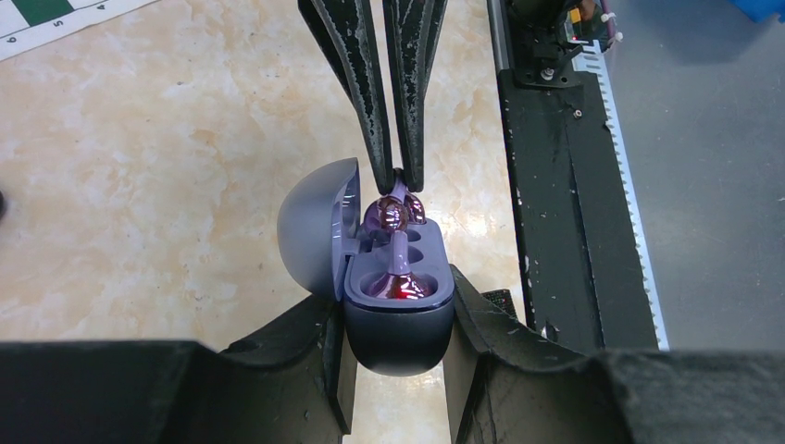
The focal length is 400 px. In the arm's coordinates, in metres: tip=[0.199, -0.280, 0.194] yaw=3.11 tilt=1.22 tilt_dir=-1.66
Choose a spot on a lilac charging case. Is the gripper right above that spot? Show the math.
Lilac charging case: at (336, 258)
Where the gripper would land: (399, 273)
Error right in the picture ≈ -0.023 m
Error up in the picture ≈ -0.010 m (as if seen from straight overhead; perspective puts the point's pixel above the landing spot)
Picture right, in the arm's axes = (cos(yaw), sin(yaw)) = (cos(3.11), sin(3.11)) = (-1.000, 0.032)
Picture up, in the arm's axes = (-sin(yaw), cos(yaw)) = (-0.032, -1.000)
Move = error right × picture right + error up × picture up = -0.023 × (-1.000, 0.032) + (-0.010) × (-0.032, -1.000) = (0.023, 0.009) m
New position = tip + move = (0.199, -0.280) + (0.023, 0.009) = (0.222, -0.271) m
Distance to move = √(0.023² + 0.009²) = 0.025 m
Lined up (within 0.02 m)? 0.025 ≥ 0.02, so no
